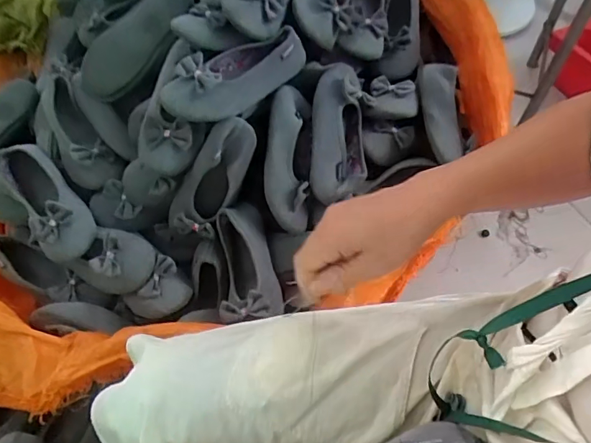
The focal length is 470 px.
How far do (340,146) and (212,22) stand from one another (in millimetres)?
291

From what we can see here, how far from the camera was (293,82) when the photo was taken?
80.5 cm

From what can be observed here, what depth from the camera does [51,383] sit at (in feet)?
2.036

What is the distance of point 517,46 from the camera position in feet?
4.319

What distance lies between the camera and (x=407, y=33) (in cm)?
86.9

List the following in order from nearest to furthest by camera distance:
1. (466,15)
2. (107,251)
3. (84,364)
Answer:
1. (84,364)
2. (107,251)
3. (466,15)

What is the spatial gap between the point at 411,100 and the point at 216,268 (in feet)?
1.420

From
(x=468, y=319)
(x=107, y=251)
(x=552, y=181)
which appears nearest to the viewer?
(x=552, y=181)

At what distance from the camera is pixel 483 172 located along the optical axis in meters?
0.373

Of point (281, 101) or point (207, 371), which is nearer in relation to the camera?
point (207, 371)

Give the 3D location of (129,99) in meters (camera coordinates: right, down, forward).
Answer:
(-0.326, -0.241, 0.922)

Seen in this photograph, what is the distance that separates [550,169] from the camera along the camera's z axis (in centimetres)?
38.4

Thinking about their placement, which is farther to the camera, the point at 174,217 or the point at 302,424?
the point at 174,217

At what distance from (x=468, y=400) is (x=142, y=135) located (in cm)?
60.5

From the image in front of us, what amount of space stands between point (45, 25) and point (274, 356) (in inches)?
46.46

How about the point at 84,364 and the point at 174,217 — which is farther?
the point at 174,217

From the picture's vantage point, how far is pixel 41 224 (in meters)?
0.771

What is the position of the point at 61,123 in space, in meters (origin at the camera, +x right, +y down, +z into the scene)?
(-0.420, -0.175, 0.843)

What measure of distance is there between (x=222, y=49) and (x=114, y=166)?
28.0 centimetres

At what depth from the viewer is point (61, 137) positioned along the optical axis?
0.851 m

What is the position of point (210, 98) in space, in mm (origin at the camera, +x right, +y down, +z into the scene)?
(-128, -185, 703)

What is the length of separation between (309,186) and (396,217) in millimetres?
375

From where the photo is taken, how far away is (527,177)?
384mm
